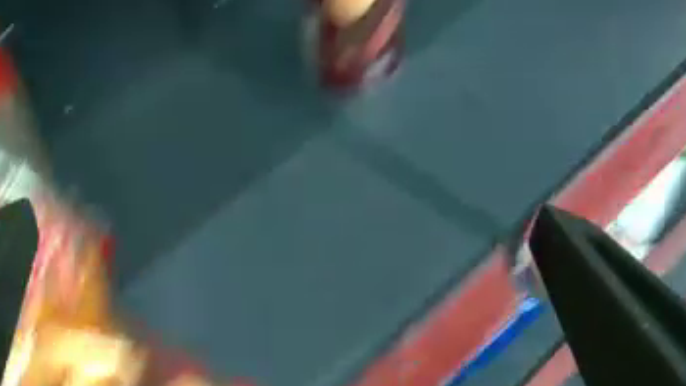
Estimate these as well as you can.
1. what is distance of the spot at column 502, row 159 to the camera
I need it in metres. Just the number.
0.406
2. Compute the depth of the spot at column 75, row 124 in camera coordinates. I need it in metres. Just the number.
0.458
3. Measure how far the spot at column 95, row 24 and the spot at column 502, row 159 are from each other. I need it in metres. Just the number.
0.284
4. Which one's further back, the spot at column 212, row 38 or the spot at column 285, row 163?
spot at column 212, row 38
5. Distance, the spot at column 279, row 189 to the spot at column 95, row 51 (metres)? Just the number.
0.173
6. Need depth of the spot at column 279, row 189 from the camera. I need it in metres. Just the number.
0.406
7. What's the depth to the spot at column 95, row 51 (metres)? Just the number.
0.449
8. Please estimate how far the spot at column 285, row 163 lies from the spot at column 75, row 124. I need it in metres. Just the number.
0.166
